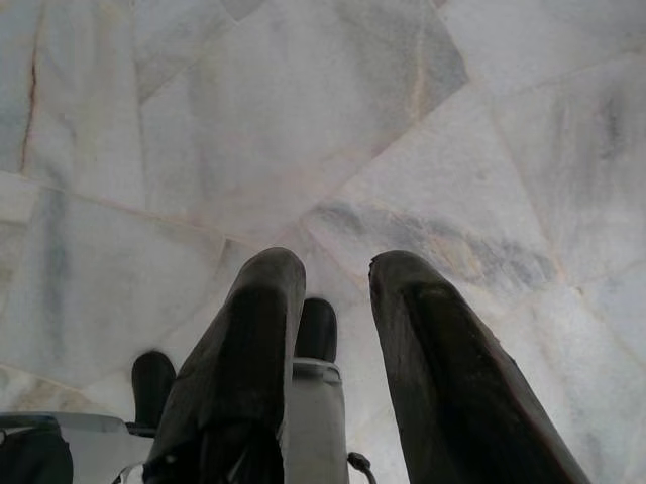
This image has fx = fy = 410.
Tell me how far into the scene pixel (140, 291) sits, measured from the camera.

Pixel (140, 291) sits about 0.681 m away.

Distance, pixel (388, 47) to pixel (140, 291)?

My estimate is 0.577 m.

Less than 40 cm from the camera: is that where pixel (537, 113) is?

no

